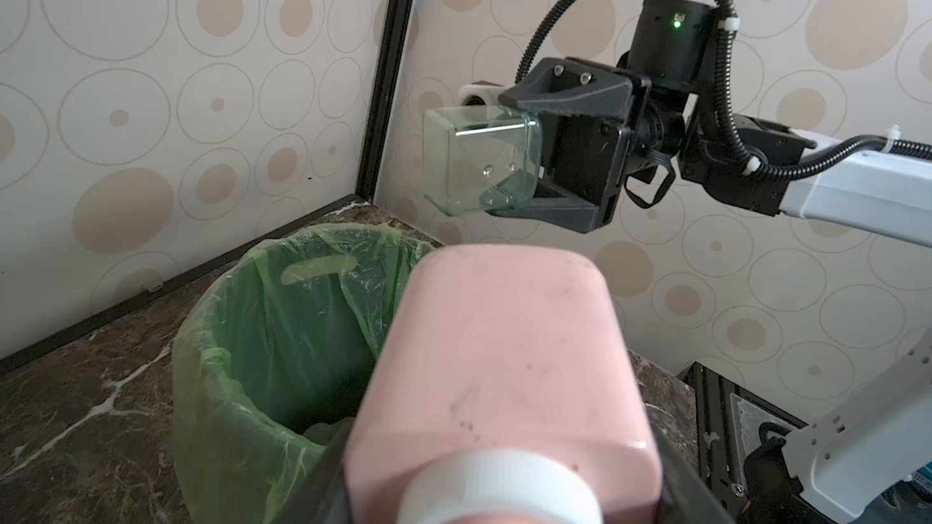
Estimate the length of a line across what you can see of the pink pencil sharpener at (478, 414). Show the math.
Actual size ~ 5.0 cm
Endpoints: (358, 414), (646, 414)
Size in pixels = 646 - 358 = 288 px
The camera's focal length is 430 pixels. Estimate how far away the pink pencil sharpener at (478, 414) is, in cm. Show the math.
Distance = focal length * actual size / size in pixels = 430 * 5.0 / 288 = 7.5 cm
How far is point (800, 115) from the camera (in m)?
0.600
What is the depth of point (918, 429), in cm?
34.1
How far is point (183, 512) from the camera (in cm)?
37.0
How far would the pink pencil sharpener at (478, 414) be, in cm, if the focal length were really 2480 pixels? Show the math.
Distance = focal length * actual size / size in pixels = 2480 * 5.0 / 288 = 43.1 cm
